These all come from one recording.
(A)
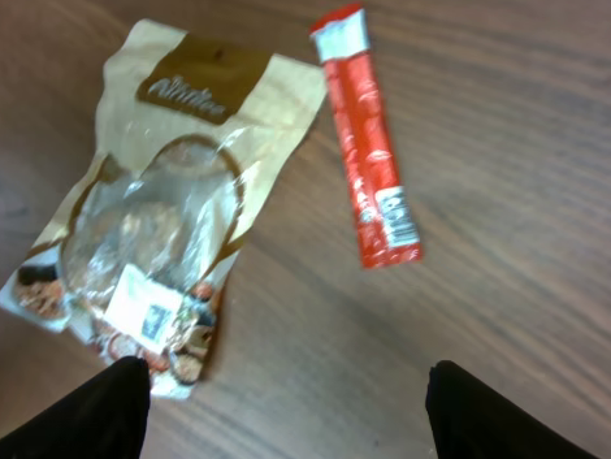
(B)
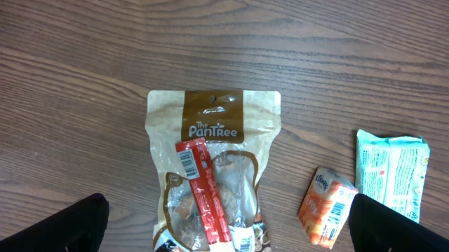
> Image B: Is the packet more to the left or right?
right
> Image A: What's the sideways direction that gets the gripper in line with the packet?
left
